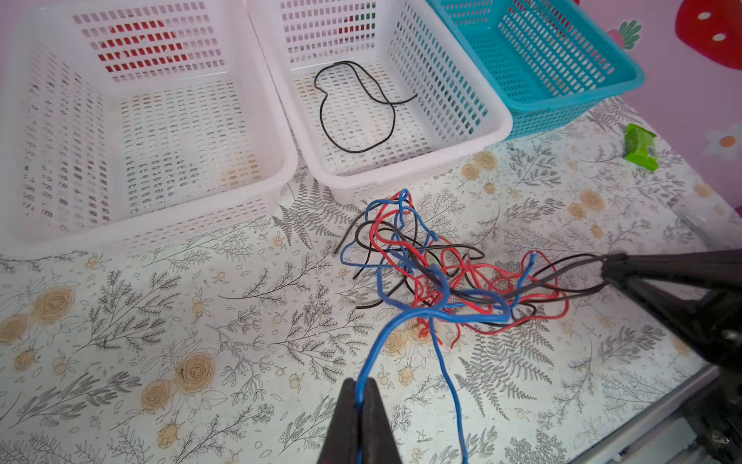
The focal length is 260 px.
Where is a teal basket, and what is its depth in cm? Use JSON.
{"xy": [552, 65], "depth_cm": 47.9}
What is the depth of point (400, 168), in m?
0.278
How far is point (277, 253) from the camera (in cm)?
34.0
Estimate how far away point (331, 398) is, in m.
0.283
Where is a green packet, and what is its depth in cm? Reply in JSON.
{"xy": [640, 139], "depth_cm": 45.8}
